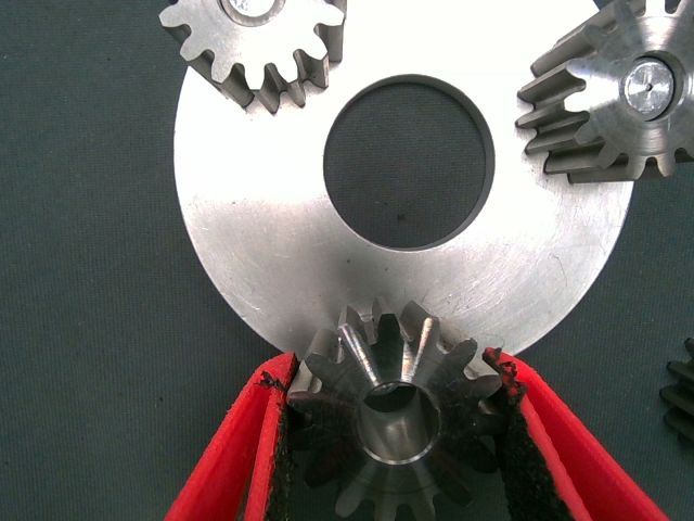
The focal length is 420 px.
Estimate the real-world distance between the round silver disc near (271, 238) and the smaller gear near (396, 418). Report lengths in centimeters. About 6.2 centimeters
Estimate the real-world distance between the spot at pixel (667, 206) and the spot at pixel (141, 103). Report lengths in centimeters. About 16.5 centimeters
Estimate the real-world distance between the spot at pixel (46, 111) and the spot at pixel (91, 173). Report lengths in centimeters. About 2.1 centimeters
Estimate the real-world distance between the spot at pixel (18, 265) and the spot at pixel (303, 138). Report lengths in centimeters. About 9.6 centimeters
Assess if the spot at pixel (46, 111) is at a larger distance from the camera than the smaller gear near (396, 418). Yes
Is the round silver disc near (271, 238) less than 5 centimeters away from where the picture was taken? No
